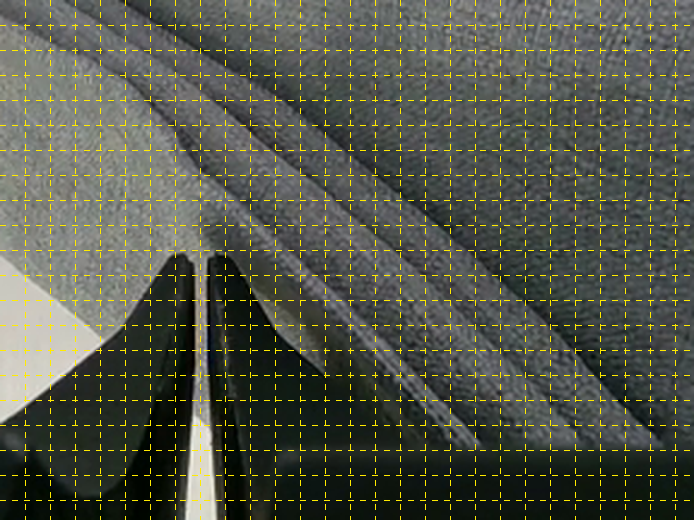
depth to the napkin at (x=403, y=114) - 13 centimeters
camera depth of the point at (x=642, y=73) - 11 centimeters
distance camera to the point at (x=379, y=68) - 13 centimeters
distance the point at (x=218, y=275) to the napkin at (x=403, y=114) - 3 centimeters
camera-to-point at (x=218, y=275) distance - 13 centimeters
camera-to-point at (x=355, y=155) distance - 14 centimeters
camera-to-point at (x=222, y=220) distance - 14 centimeters
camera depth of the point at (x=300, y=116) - 14 centimeters
